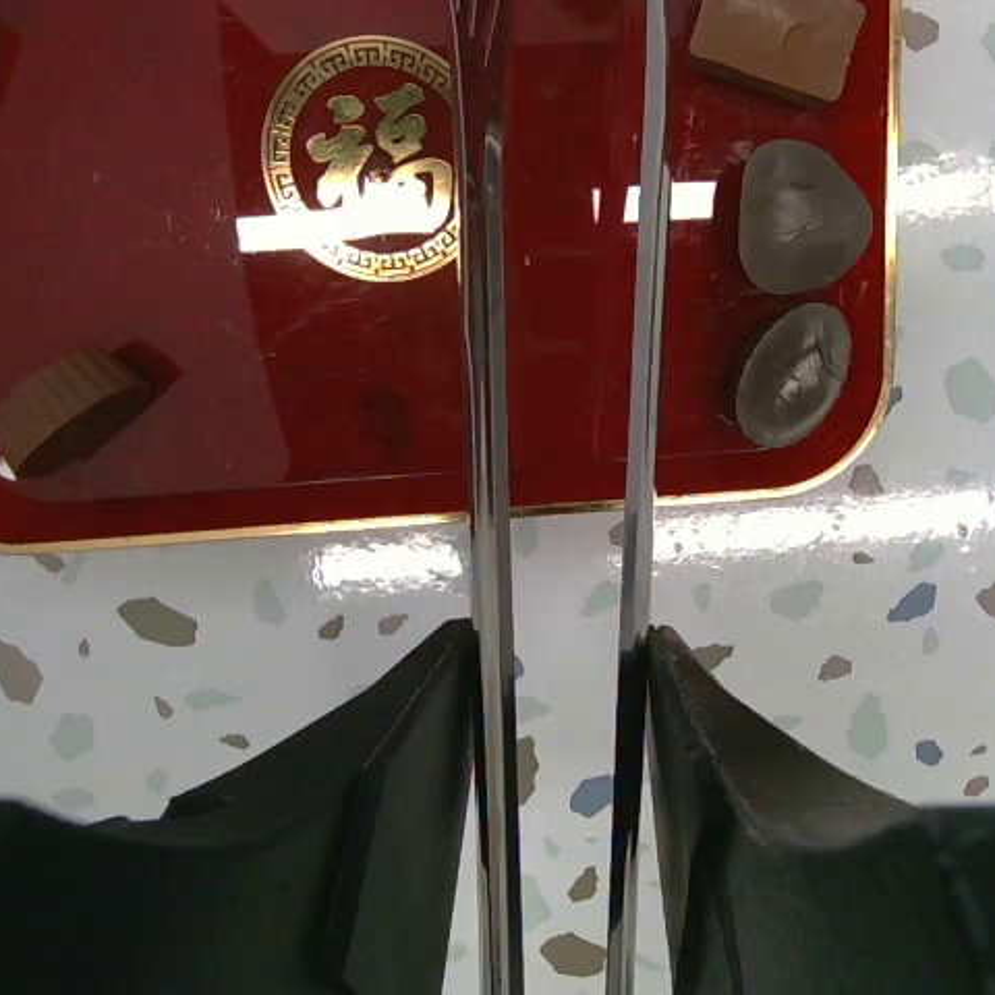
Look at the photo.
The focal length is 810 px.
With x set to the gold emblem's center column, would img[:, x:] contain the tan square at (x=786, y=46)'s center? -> yes
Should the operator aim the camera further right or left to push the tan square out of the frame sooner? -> left
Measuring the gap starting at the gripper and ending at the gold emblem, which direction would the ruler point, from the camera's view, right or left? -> left
